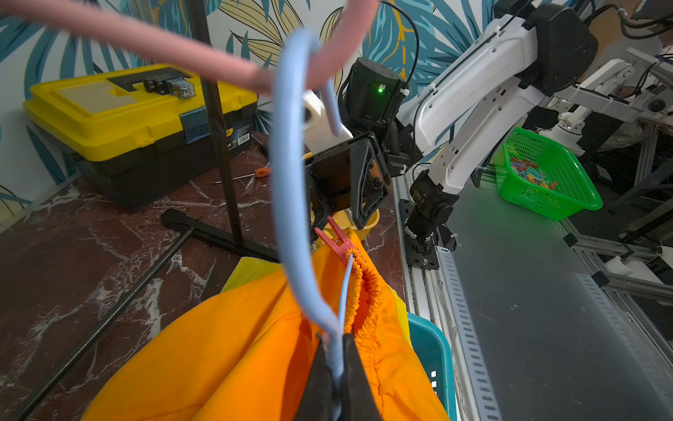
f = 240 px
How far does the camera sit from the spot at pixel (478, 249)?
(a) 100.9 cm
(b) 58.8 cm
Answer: (b)
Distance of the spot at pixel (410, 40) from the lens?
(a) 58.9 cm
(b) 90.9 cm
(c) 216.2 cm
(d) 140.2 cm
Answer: (a)
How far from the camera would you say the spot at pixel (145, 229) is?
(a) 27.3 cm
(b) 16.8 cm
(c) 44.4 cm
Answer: (c)
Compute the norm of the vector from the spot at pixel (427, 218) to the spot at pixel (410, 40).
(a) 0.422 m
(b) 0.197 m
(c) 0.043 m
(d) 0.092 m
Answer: (a)
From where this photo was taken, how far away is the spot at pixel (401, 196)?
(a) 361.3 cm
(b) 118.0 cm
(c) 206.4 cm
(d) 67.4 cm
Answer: (d)
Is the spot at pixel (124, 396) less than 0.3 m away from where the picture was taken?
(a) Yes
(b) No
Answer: (a)
